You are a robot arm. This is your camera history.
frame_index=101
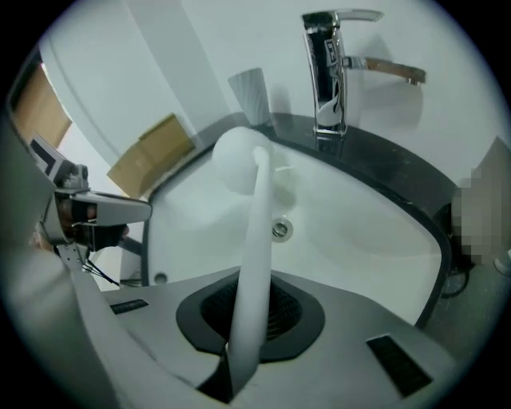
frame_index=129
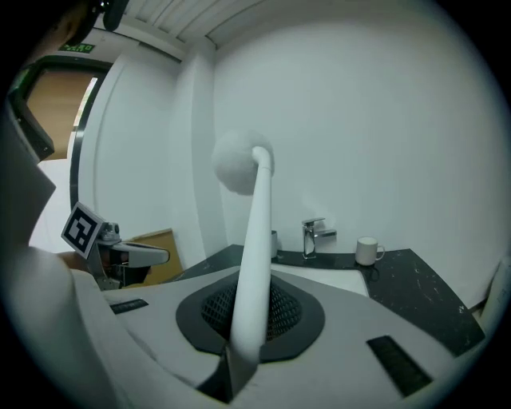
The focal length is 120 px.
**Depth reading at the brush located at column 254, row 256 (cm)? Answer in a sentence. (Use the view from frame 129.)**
It's 8.2cm away.

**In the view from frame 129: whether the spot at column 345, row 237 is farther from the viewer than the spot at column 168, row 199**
No.

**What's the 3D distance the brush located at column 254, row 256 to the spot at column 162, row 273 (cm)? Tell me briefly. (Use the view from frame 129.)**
About 106.9cm apart.

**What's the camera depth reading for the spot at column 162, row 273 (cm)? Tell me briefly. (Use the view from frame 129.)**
Looks like 71.1cm.

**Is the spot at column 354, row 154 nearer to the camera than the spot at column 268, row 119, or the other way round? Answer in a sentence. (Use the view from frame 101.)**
The spot at column 354, row 154 is closer.

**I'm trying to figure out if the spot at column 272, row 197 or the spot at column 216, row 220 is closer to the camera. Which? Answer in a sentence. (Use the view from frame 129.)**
The spot at column 272, row 197 is closer to the camera.

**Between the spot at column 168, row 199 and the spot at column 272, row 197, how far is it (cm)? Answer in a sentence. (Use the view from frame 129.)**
I'd say 81.0cm.

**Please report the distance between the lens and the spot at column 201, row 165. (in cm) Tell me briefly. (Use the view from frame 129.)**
About 71.1cm from the camera.

